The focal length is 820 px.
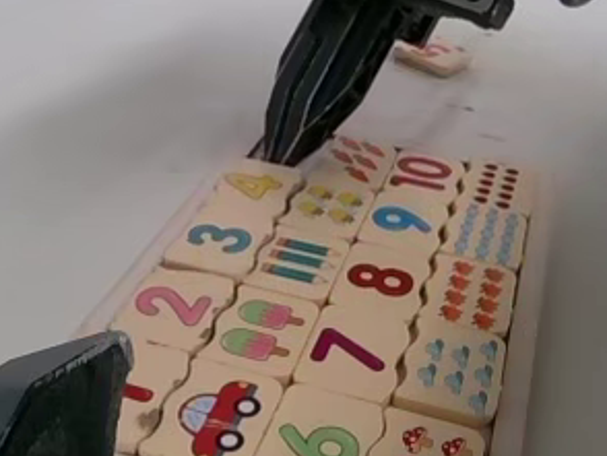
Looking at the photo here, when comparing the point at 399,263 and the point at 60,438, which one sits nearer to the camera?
the point at 60,438

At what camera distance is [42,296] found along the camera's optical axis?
9.73 inches

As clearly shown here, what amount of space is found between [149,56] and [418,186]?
0.16 m

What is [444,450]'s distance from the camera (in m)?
0.20

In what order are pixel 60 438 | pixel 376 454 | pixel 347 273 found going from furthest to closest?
pixel 347 273
pixel 376 454
pixel 60 438

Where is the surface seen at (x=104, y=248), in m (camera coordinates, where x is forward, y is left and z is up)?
(0.270, 0.065, -0.007)

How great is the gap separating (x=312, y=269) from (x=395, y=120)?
0.412ft

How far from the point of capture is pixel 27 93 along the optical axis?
1.175ft

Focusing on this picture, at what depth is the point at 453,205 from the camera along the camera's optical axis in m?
0.30

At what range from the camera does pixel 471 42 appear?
17.72 inches

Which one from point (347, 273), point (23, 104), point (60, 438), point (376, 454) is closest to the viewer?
point (60, 438)

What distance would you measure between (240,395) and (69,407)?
0.14m

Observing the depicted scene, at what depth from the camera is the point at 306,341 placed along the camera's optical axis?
0.23 meters

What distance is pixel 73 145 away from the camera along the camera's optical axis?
12.76 inches

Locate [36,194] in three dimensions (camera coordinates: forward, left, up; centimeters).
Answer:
(29.4, 9.5, 1.1)

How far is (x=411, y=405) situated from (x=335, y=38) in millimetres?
152

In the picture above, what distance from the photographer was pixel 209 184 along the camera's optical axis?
305 millimetres

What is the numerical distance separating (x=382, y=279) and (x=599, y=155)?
0.15 m

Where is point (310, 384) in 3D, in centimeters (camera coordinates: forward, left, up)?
(22.0, -0.2, -4.3)

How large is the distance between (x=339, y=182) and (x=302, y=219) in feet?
0.10

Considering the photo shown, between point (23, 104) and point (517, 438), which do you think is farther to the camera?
point (23, 104)

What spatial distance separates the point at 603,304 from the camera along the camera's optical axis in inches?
10.53

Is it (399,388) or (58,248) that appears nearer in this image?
(399,388)
